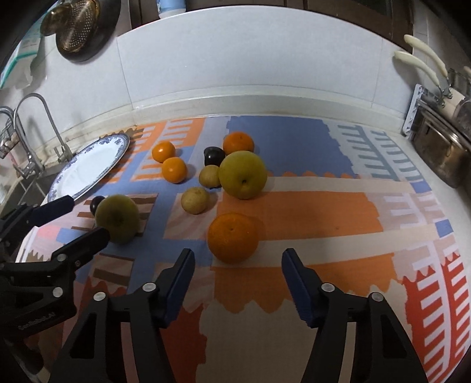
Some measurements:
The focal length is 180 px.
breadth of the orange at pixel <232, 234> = 3.9 cm
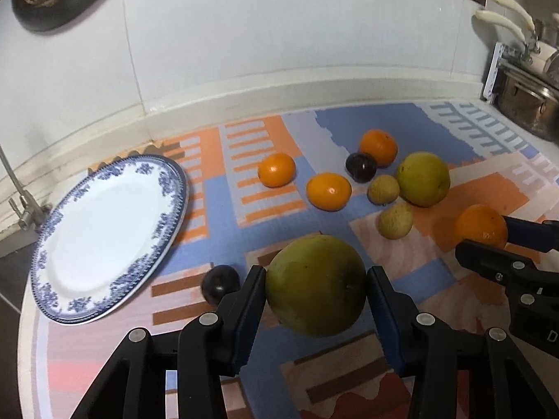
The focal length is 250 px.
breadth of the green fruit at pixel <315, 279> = 4.3 cm
